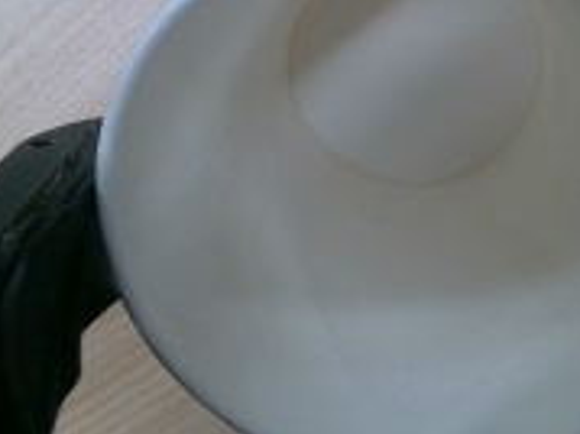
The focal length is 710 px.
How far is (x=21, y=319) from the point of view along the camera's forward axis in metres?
0.071

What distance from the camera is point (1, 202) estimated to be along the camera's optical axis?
0.245 feet

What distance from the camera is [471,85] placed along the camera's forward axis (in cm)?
15.1

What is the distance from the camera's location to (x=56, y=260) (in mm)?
76

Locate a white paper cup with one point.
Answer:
(416, 202)

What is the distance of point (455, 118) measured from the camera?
0.508ft

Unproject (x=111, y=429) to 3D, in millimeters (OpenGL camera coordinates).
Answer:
(-45, -54, -186)

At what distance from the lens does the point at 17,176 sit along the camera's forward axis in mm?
81

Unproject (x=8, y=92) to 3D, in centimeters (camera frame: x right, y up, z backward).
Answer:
(-6.6, 2.9, -16.3)

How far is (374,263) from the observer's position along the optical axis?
117 mm

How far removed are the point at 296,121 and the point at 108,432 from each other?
0.314 feet

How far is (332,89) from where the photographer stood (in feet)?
0.509
